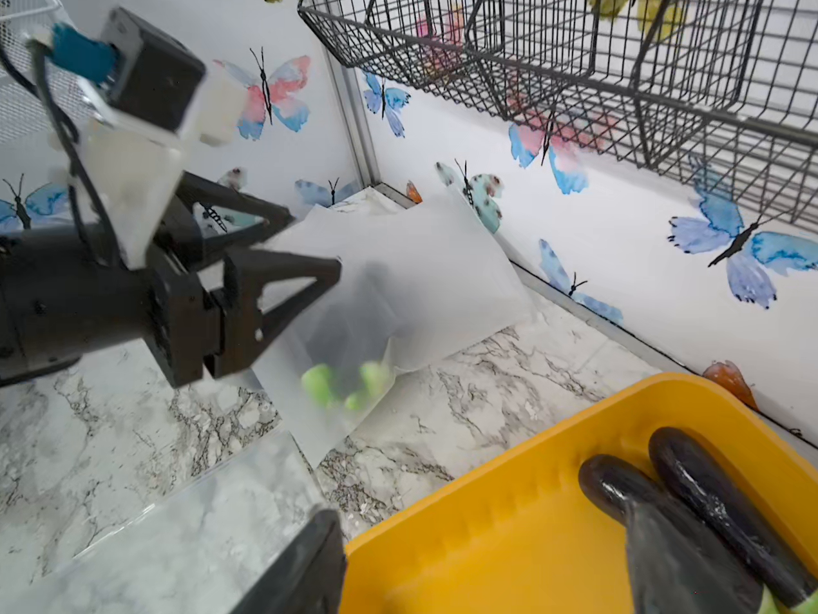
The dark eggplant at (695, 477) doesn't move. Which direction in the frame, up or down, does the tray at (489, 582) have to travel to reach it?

Up

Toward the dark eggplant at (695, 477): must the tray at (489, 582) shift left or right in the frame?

Right

